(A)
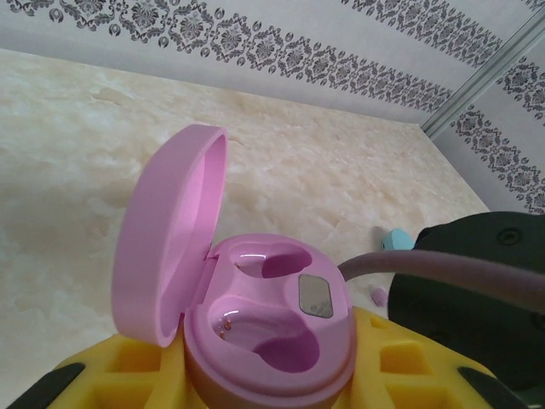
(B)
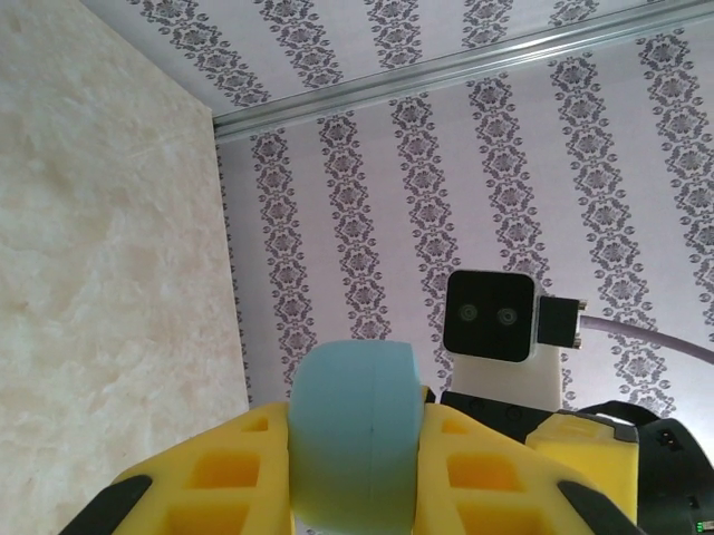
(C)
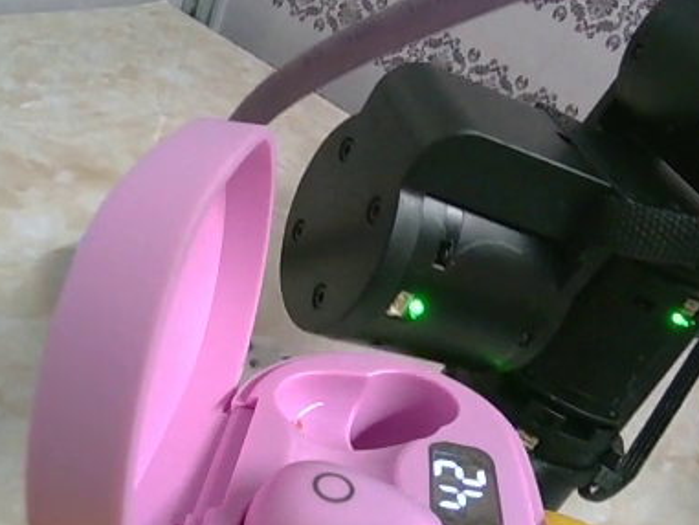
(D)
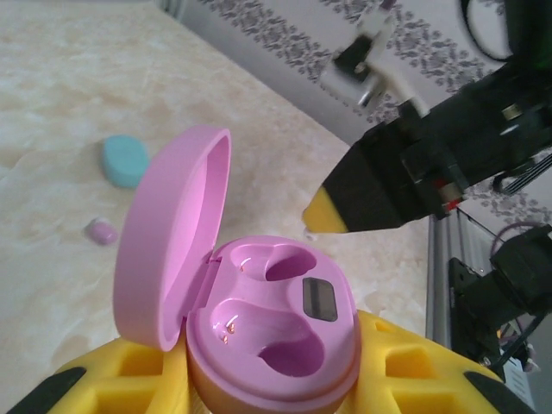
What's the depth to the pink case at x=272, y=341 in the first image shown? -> The camera is 77 millimeters from the pink case at x=272, y=341 in the first image shown.
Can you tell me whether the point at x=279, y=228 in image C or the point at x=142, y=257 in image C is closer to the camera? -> The point at x=142, y=257 in image C is nearer.
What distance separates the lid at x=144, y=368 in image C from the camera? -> I'd estimate 56 millimeters.
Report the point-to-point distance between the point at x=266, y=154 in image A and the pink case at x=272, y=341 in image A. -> About 400 millimeters apart.
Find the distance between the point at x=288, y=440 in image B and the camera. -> Maybe 79 millimeters.
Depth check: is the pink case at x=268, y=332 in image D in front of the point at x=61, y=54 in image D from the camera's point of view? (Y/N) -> Y
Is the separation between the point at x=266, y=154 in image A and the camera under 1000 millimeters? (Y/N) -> Y
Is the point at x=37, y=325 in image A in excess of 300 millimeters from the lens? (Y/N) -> N
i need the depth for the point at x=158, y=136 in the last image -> The depth is 419 millimeters.
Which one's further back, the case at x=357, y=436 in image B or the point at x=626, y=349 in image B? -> The point at x=626, y=349 in image B is farther.
